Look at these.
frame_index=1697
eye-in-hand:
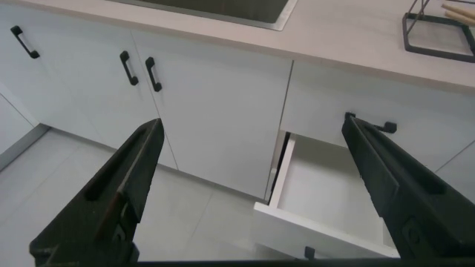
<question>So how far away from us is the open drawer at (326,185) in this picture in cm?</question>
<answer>about 74.5cm</answer>
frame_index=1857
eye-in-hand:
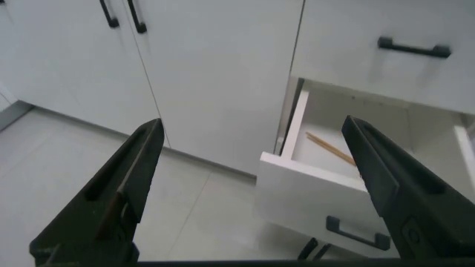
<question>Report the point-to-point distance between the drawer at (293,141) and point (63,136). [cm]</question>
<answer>about 106.7cm</answer>
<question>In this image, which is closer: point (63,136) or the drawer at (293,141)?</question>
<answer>the drawer at (293,141)</answer>
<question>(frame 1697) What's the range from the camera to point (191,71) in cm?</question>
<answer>about 61.4cm</answer>
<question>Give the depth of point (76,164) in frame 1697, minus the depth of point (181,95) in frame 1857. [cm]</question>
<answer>50.2cm</answer>
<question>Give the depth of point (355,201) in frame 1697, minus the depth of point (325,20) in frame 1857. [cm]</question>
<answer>28.7cm</answer>
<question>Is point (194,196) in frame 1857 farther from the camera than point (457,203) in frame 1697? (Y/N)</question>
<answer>Y</answer>
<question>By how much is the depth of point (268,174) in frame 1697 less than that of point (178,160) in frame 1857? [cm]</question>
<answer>17.9cm</answer>
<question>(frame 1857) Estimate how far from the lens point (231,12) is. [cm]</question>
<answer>about 47.8cm</answer>
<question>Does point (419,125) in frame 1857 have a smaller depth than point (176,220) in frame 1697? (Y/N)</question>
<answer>Y</answer>
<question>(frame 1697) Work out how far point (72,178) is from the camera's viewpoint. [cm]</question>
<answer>about 115.5cm</answer>
